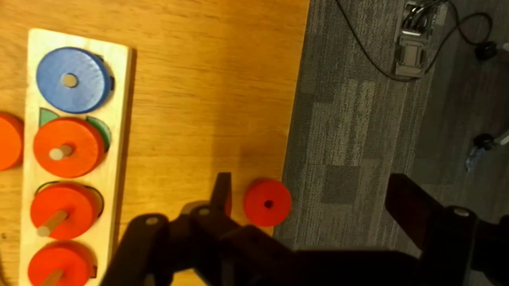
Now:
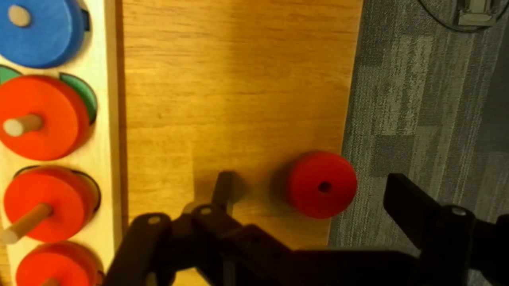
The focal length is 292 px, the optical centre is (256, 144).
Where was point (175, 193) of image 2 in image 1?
[159, 205]
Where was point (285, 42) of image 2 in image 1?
[245, 104]
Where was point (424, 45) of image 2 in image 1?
[368, 88]
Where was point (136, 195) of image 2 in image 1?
[128, 206]
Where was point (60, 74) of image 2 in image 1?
[87, 116]
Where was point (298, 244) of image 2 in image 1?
hidden
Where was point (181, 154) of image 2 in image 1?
[166, 177]
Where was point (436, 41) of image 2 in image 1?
[377, 86]
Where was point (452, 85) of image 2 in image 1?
[391, 125]
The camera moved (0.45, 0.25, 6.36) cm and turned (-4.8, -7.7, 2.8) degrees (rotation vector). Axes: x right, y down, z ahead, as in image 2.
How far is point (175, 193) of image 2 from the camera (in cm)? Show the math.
In image 1: (159, 205)
Lens distortion: small
Corrected for the turn = (159, 205) rotated by (4.8, 7.7, -2.8) degrees = (204, 182)
Parallax in x = 204 − 175 = 29 px
Pixels from centre = 204 − 256 = -52 px
Depth = (focal length × move right − pixels from centre × move ahead) ÷ parallax = (292 × 0.45 − (-52) × 6.36) ÷ 29 = (131.4 − (-330.72)) ÷ 29 = 462.12 ÷ 29 = 15.9 cm
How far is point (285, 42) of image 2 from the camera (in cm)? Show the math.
In image 1: (245, 104)
Lens distortion: small
Corrected for the turn = (245, 104) rotated by (4.8, 7.7, -2.8) degrees = (282, 78)
Parallax in y = 78 − 42 = 36 px
Pixels from centre = 78 − 144 = -66 px
Depth = (focal length × move down − pixels from centre × move ahead) ÷ parallax = (292 × 0.25 − (-66) × 6.36) ÷ 36 = (73 − (-419.76)) ÷ 36 = 492.76 ÷ 36 = 13.7 cm
